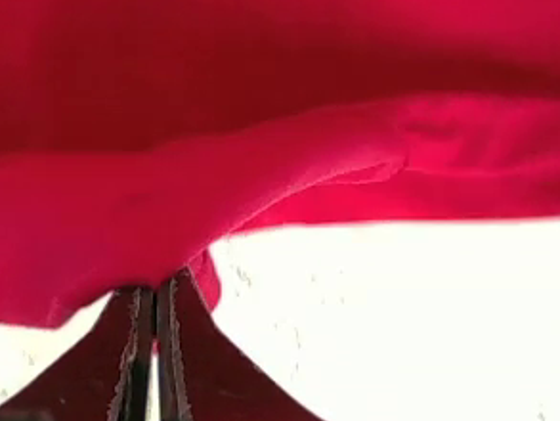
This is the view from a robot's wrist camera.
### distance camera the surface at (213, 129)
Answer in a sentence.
The range from the camera to the surface at (213, 129) is 297mm.

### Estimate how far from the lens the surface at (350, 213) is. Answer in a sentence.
Looking through the camera, the surface at (350, 213) is about 340mm away.

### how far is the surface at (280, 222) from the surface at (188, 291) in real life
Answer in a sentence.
The vector from the surface at (188, 291) to the surface at (280, 222) has a length of 215mm.

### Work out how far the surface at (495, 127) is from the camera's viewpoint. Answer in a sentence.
From where the picture was taken, the surface at (495, 127) is about 327mm away.

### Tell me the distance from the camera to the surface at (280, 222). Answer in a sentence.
The depth at the surface at (280, 222) is 335mm.

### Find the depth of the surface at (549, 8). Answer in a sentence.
The surface at (549, 8) sits 321mm from the camera.

